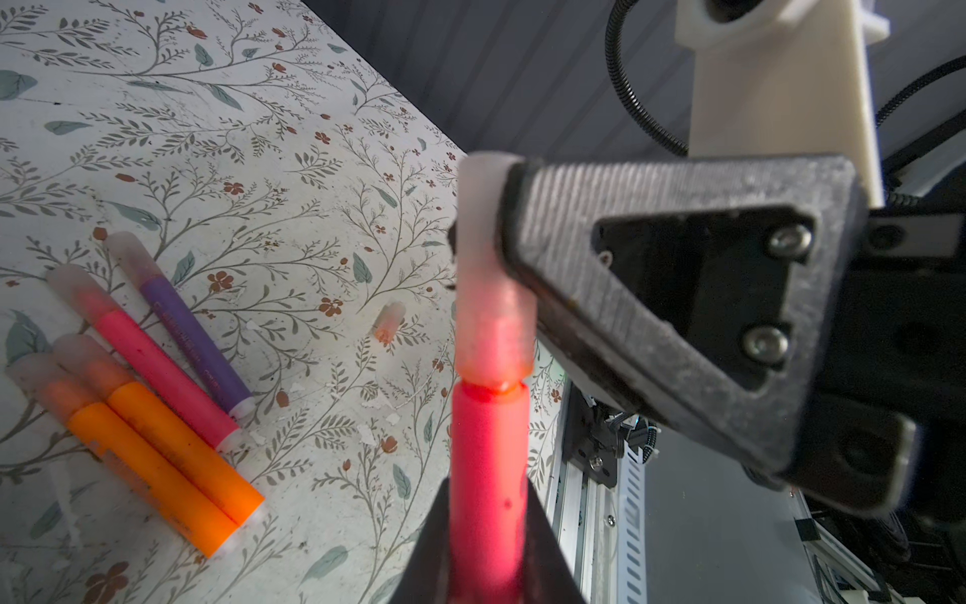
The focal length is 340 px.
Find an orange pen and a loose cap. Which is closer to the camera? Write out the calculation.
Orange pen: pixel (147, 481), depth: about 16.7 cm
Loose cap: pixel (388, 323), depth: about 30.2 cm
Compare the depths: 16.7 < 30.2
Closer to the camera: orange pen
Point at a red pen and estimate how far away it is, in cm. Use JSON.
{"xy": [489, 459], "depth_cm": 5.9}
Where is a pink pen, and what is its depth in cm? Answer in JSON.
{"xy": [167, 376], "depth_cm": 19.0}
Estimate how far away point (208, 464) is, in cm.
18.2
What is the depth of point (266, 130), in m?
0.339
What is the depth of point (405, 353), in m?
0.302
